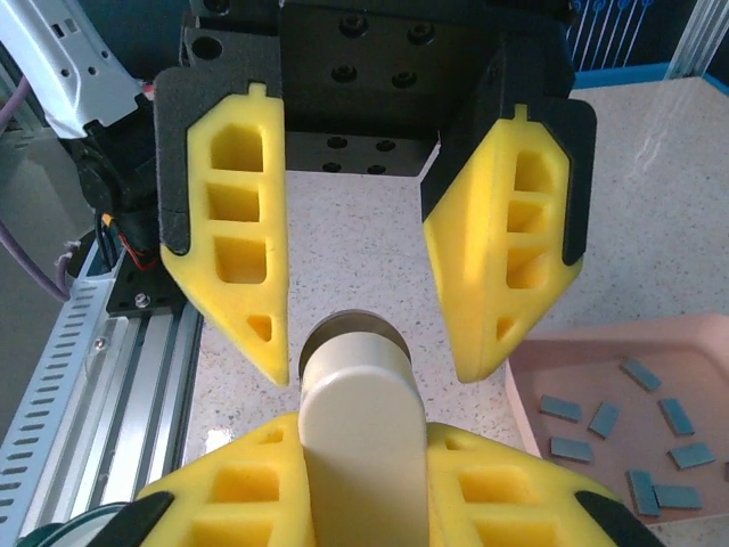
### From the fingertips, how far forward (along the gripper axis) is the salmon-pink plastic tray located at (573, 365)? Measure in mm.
218mm

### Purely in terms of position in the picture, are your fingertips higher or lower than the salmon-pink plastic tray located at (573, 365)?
lower

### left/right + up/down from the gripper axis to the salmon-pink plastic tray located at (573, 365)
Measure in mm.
right by 162mm; down by 146mm

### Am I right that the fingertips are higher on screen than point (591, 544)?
yes

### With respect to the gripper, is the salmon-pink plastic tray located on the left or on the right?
right

